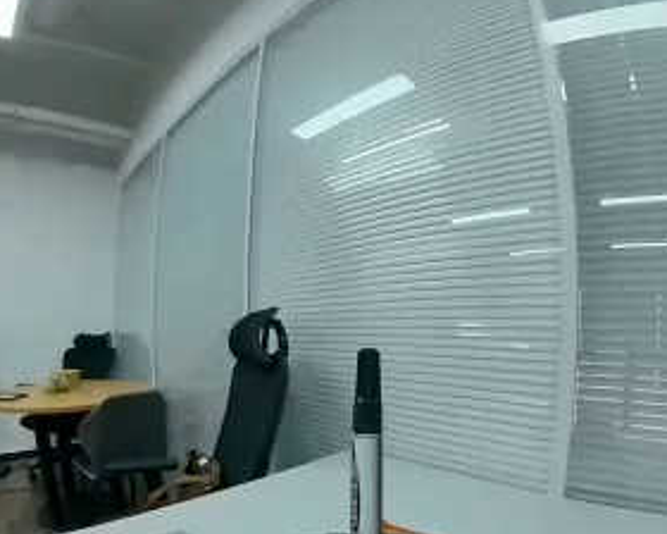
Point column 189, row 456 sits 39.9 inches from the camera.
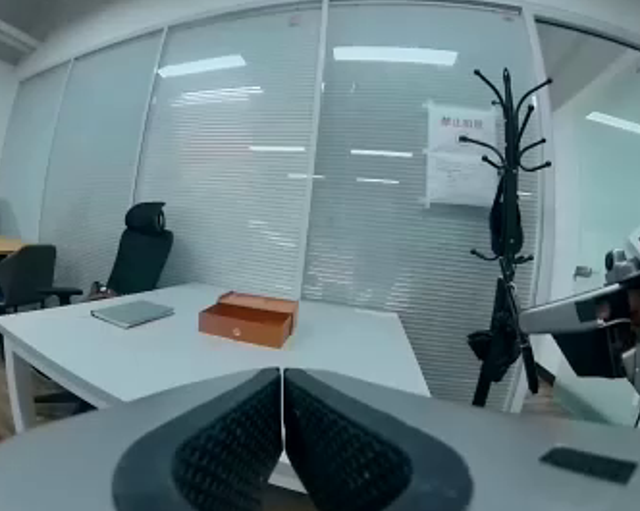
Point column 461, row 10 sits 48.1 inches from the camera.
